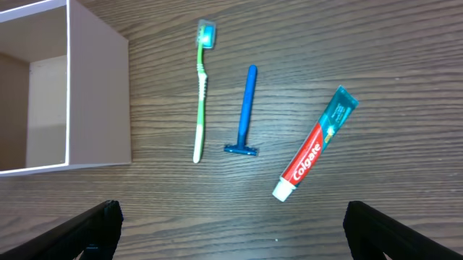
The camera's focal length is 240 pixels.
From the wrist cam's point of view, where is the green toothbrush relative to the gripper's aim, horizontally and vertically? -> Left: 1.3 inches, up: 2.4 inches.
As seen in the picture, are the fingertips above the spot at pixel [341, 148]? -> No.
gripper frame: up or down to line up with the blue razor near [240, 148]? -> Down.
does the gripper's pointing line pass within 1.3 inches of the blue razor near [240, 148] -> No.
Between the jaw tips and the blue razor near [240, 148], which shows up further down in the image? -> The jaw tips.
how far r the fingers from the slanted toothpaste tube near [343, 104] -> 8.9 inches.
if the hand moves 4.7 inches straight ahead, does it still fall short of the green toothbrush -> Yes.
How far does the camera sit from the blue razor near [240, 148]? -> 11.3 inches.
